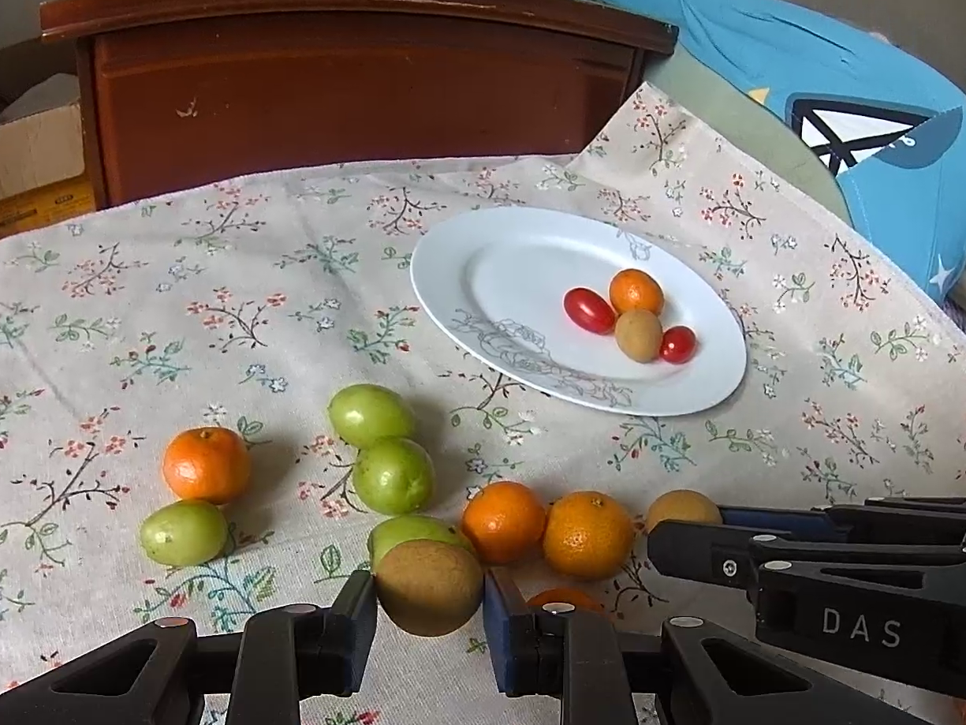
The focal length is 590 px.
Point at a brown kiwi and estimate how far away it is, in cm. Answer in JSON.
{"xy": [430, 585], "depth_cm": 14.4}
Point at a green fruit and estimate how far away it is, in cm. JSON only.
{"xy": [185, 532], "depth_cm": 18.6}
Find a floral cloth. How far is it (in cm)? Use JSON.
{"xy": [62, 350], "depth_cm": 26.4}
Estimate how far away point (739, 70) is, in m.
0.35
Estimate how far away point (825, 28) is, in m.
0.27
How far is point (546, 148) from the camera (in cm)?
47.3
